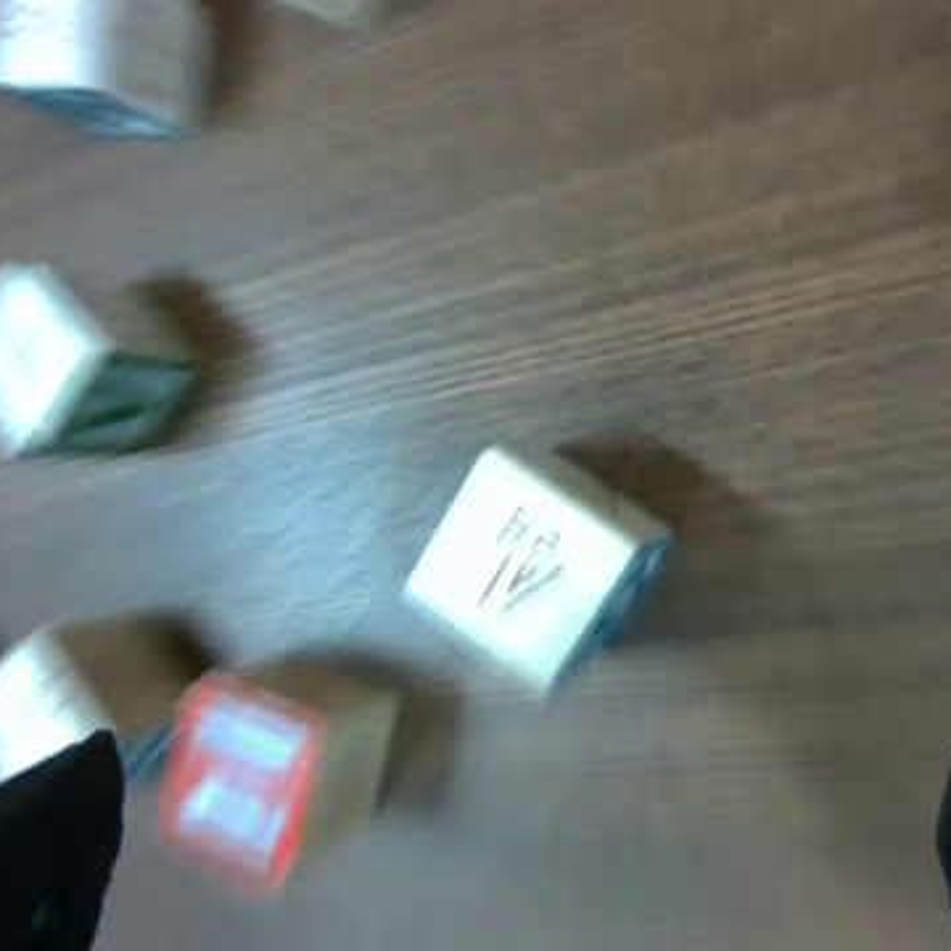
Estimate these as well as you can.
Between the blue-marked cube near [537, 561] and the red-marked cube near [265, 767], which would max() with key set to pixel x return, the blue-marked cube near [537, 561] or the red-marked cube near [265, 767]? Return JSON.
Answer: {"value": "the blue-marked cube"}
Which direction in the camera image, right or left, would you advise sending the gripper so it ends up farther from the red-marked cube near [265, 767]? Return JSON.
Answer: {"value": "right"}
